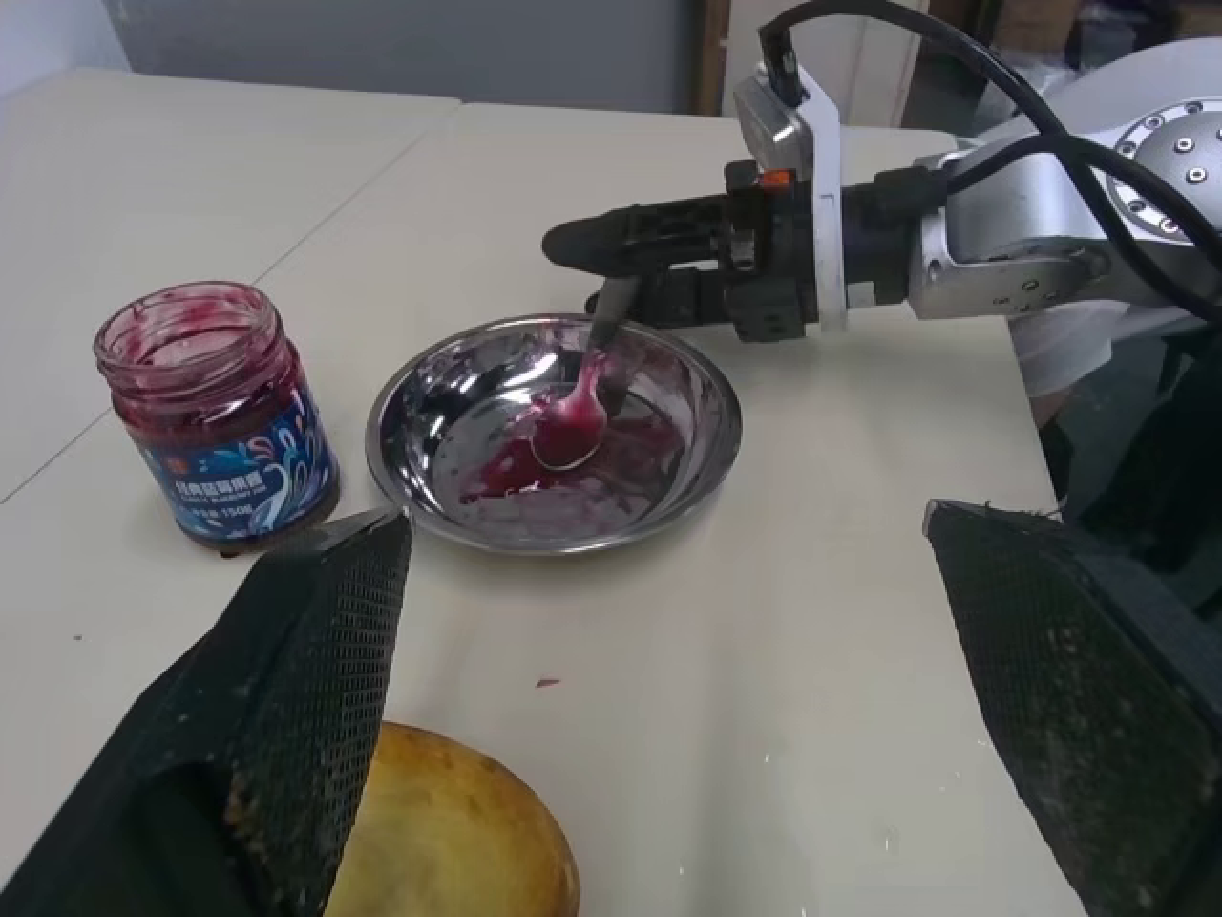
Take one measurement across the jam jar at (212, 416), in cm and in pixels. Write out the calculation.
Actual size ~ 5.3 cm
Edge pixels: (140, 450), (305, 374)
Size in pixels = sqrt((305 - 140)**2 + (450 - 374)**2) = 182 px
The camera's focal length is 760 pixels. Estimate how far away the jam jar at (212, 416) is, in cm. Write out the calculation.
Depth = focal length * actual size / size in pixels = 760 * 5.3 / 182 = 22.1 cm
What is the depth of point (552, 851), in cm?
17.1
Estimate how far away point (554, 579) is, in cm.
25.2
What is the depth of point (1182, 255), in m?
0.231
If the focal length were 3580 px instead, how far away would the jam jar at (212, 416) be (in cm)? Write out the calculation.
Depth = focal length * actual size / size in pixels = 3580 * 5.3 / 182 = 104.3 cm
